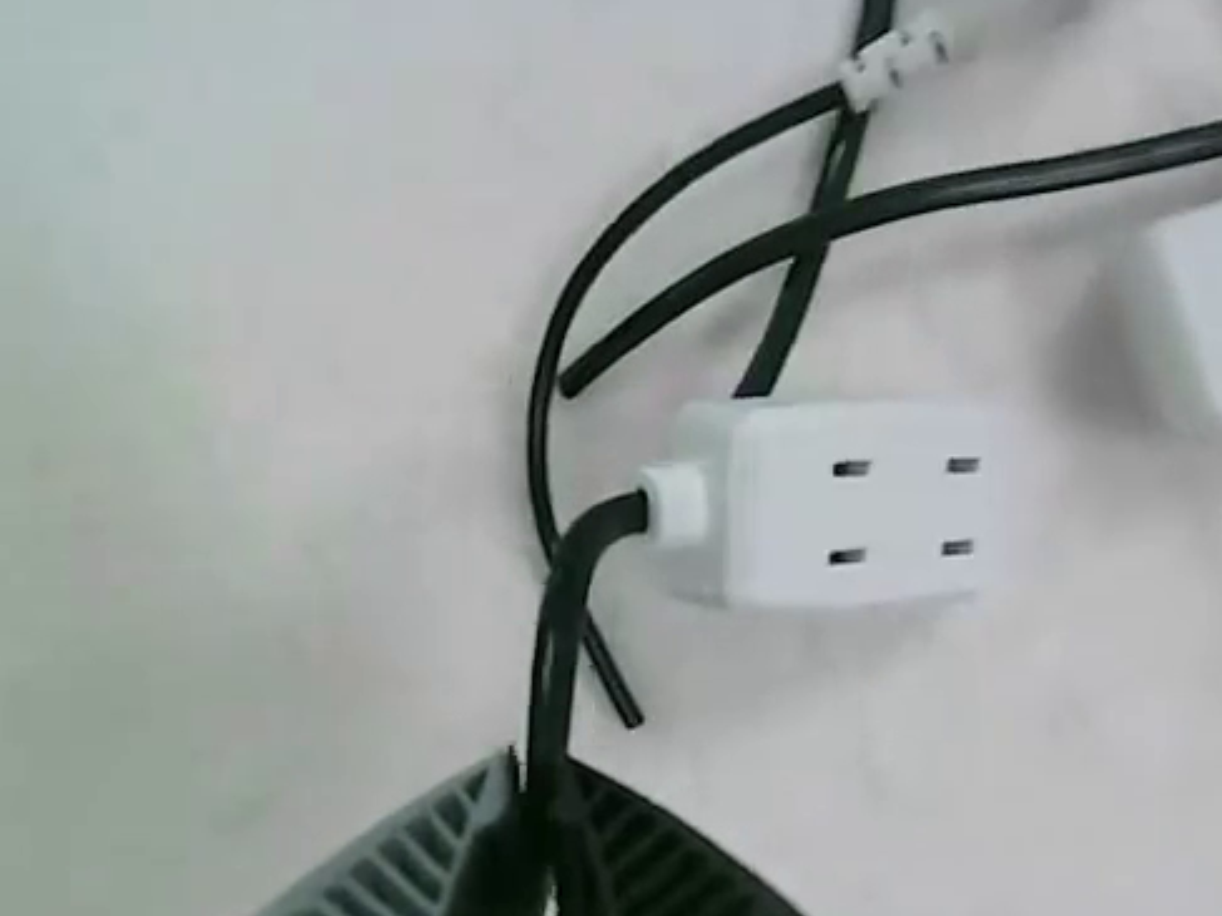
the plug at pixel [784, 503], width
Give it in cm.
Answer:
~3 centimeters
